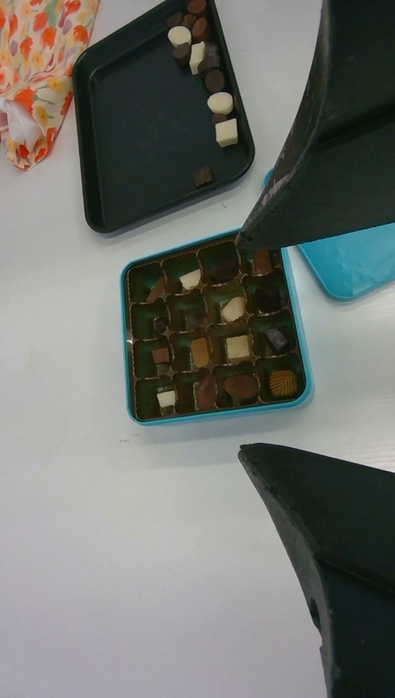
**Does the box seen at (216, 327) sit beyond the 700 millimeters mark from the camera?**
Nope.

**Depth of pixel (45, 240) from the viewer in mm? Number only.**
538

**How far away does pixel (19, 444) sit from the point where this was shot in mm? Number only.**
475

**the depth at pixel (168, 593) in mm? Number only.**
365

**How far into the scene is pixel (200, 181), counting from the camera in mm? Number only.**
441

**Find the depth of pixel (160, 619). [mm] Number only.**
363

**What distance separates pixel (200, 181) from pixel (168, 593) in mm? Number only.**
469

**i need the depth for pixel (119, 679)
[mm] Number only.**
365

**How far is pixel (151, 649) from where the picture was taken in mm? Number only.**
360

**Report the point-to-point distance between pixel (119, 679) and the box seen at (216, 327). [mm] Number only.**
378

